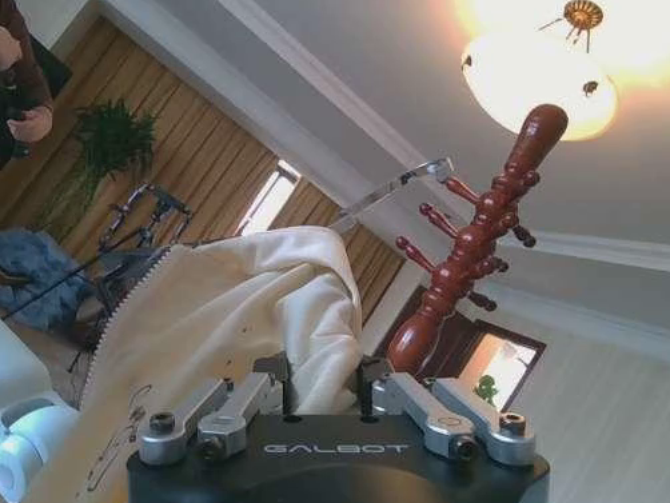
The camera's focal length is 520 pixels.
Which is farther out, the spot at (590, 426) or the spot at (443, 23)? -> The spot at (590, 426), by depth.
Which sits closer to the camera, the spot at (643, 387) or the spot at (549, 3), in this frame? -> The spot at (549, 3) is in front.
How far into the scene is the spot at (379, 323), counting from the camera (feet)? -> I'd say 18.6 feet.
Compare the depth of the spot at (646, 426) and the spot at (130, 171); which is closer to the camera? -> The closer one is the spot at (646, 426).
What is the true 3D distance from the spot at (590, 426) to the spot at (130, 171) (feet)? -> approx 14.1 feet
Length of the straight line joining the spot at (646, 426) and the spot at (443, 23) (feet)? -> Approximately 10.0 feet.
